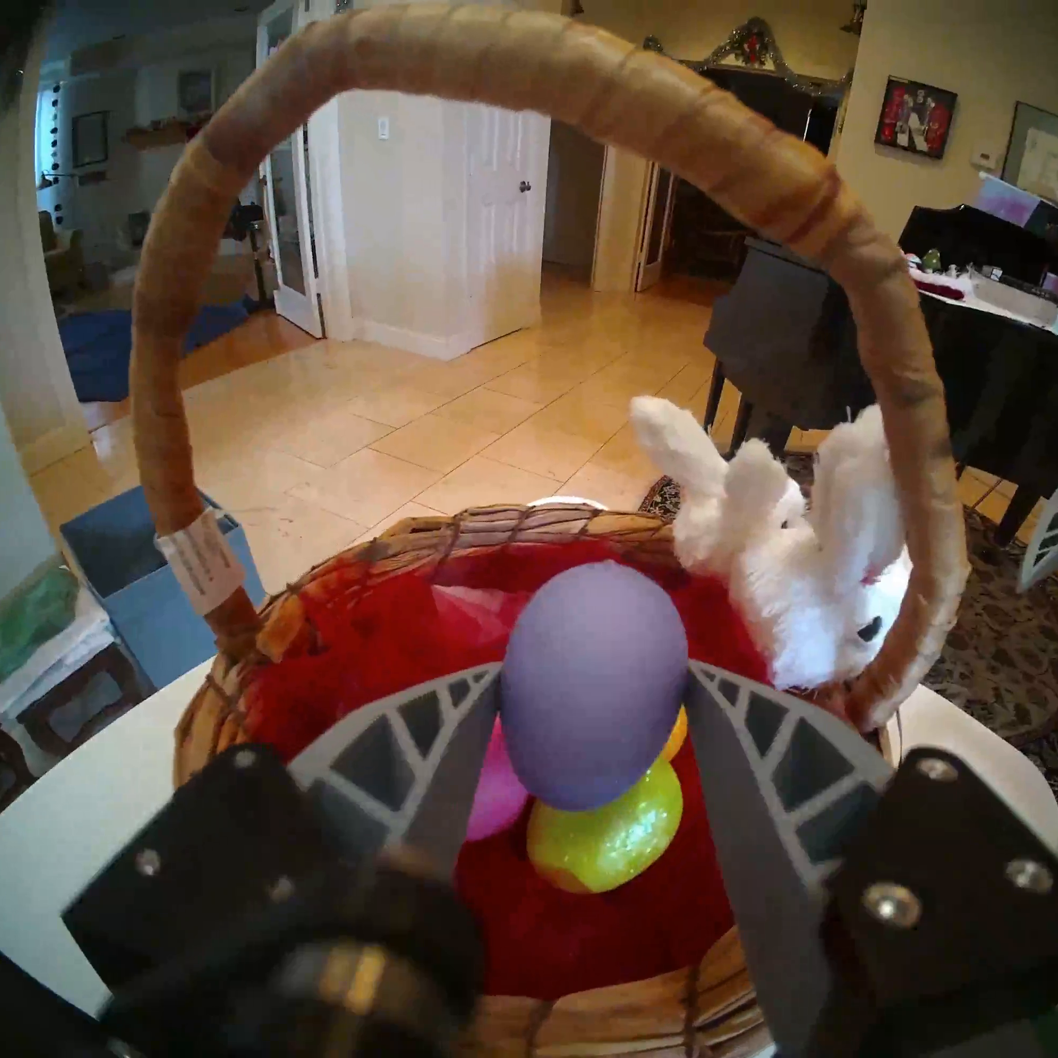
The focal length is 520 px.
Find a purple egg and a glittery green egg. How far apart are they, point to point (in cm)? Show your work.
Purple egg: at (594, 695), depth ≈ 10.8 cm
Glittery green egg: at (605, 835), depth ≈ 12.3 cm
Difference across the image ≈ 4.1 cm
Depth difference = 12.3 - 10.8 = 1.5 cm
Total distance = √(difference across the image² + depth difference²) = √(4.1² + 1.5²) = 4.4 cm
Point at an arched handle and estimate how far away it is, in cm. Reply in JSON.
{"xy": [502, 43], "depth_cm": 6.3}
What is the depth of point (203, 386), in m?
2.38
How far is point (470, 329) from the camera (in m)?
3.02
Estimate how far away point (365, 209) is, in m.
2.63
